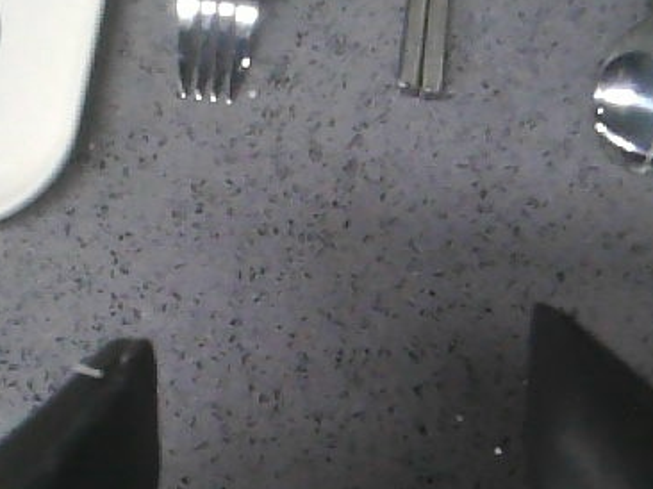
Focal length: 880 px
Q: Find the depth of the spot at pixel column 498, row 213.
A: The spot at pixel column 498, row 213 appears at a camera distance of 26.7 centimeters.
Q: Find the depth of the spot at pixel column 241, row 314.
A: The spot at pixel column 241, row 314 appears at a camera distance of 25.7 centimeters.
Q: Find the depth of the spot at pixel column 432, row 136.
A: The spot at pixel column 432, row 136 appears at a camera distance of 27.0 centimeters.
Q: Find the depth of the spot at pixel column 646, row 338.
A: The spot at pixel column 646, row 338 appears at a camera distance of 26.3 centimeters.
Q: Find the depth of the spot at pixel column 580, row 140.
A: The spot at pixel column 580, row 140 appears at a camera distance of 27.3 centimeters.
Q: Find the depth of the spot at pixel column 416, row 241.
A: The spot at pixel column 416, row 241 appears at a camera distance of 26.4 centimeters.
